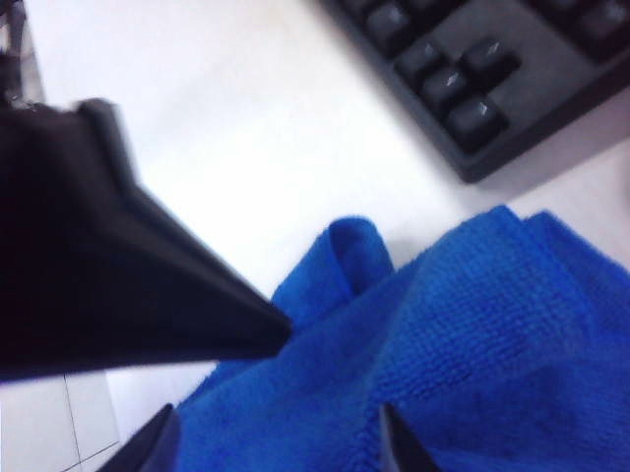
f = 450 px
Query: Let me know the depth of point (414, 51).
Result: 0.198 meters
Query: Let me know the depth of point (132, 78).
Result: 0.299 meters
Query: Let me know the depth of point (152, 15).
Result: 0.313 meters
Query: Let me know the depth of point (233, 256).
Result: 0.232 meters
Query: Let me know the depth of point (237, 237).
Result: 0.234 meters
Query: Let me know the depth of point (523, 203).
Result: 0.192 meters
